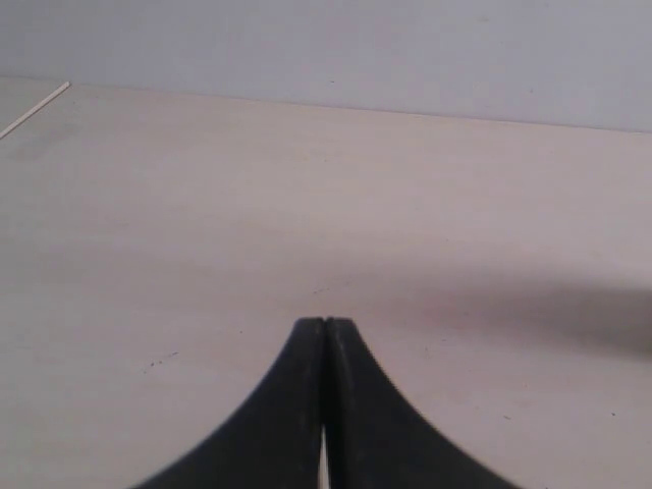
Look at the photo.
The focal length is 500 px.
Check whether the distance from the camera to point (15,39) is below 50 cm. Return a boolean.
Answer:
False
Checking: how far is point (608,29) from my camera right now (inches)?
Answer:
I'd say 22.5 in.
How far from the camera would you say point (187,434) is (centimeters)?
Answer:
That's 28.6 cm.
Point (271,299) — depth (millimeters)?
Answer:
It's 374 mm away.
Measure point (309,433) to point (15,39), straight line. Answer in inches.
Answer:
The distance is about 29.3 in.
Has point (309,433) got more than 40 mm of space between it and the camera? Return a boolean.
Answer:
True
